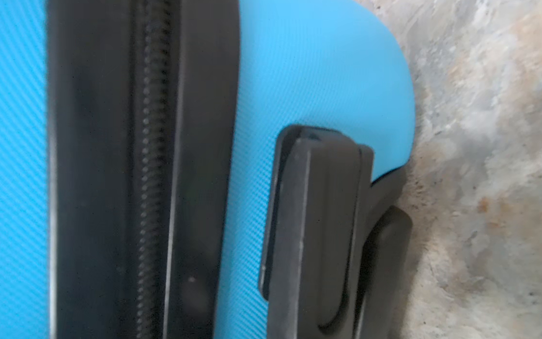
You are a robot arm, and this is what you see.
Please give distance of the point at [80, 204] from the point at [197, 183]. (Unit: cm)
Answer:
2.1cm
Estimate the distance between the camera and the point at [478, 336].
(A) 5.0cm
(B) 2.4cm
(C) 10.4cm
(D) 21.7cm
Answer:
C
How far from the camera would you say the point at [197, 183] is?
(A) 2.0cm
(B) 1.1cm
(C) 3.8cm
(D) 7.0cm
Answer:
D
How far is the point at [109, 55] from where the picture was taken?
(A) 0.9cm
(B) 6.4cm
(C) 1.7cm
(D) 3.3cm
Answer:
B
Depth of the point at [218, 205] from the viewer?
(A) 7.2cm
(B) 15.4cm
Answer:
A
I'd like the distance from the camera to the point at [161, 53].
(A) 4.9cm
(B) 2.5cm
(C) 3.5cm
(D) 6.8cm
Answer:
D
